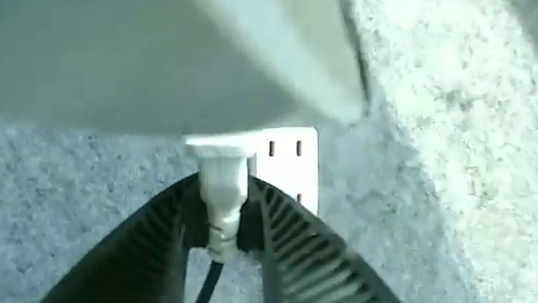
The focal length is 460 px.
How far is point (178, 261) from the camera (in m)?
0.094
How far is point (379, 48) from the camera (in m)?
0.222
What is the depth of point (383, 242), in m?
0.216
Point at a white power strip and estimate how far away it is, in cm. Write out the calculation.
Location: (285, 150)
Opposite edges: (254, 170), (318, 170)
Size in the image = 318 − 254 = 64 px
Physical size ≈ 2.9 cm
Depth = focal length × physical size ÷ size in the image = 460 × 2.9 ÷ 64 = 20.8 cm
